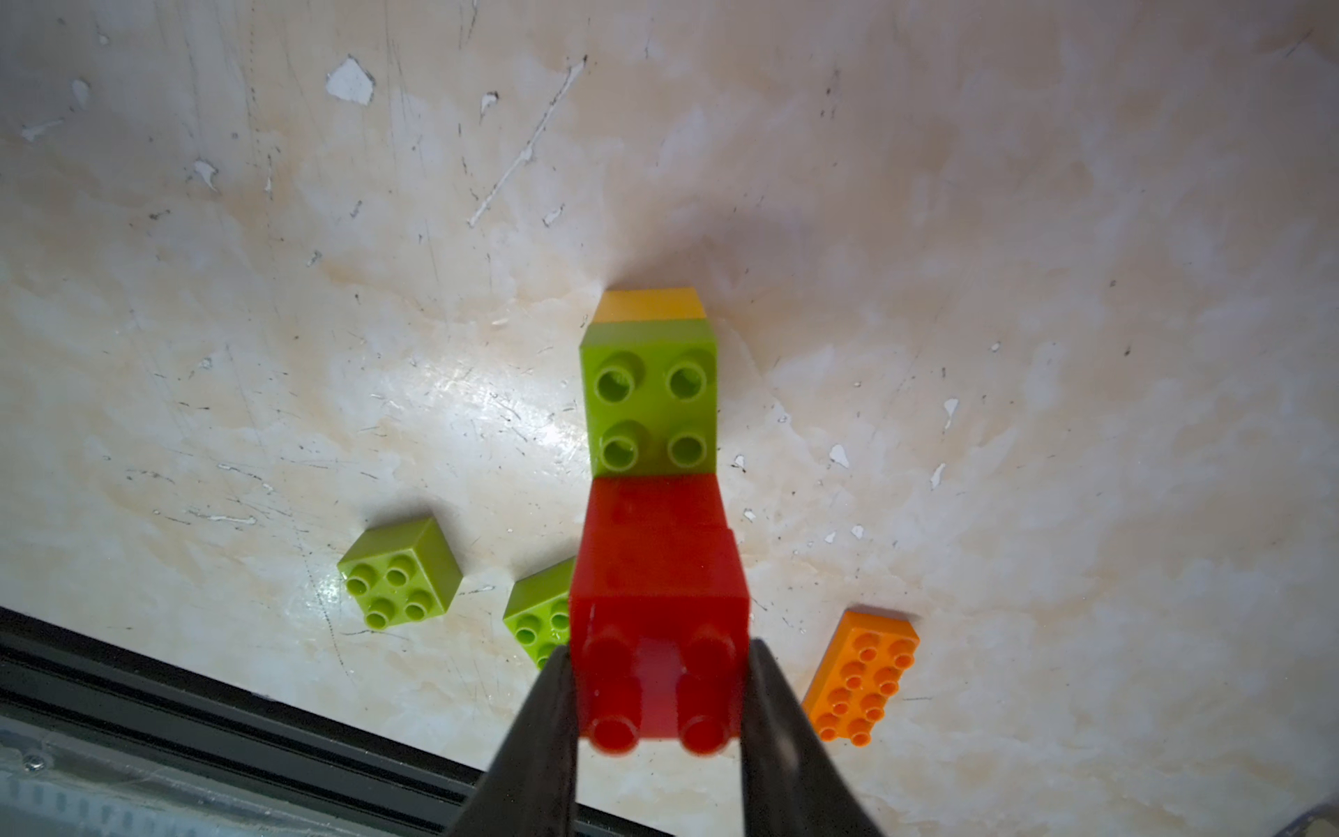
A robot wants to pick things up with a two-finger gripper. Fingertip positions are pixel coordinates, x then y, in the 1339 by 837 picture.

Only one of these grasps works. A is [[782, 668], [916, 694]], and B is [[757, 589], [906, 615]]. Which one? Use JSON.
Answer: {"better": "A", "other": "slips"}

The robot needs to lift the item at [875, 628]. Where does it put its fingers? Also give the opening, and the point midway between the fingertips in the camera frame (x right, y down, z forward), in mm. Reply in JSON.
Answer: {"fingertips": [[799, 664], [907, 682]], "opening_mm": 55, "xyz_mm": [95, 119, 220]}

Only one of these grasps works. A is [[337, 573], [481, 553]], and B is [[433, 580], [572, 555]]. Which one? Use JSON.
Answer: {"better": "A", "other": "finger_hits_object"}

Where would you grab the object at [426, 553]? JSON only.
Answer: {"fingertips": [[349, 602], [459, 497]]}

